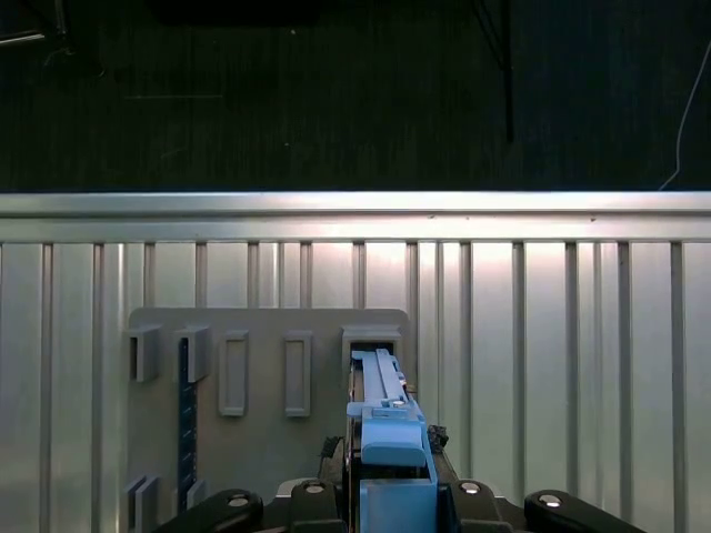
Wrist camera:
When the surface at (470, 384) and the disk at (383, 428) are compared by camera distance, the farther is the surface at (470, 384).
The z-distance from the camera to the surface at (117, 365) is 327 mm.
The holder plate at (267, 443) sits 318 mm from the camera.
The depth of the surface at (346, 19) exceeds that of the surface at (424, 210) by 830 mm.
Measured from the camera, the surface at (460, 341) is 328 mm away.
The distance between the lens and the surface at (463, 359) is 328 mm.
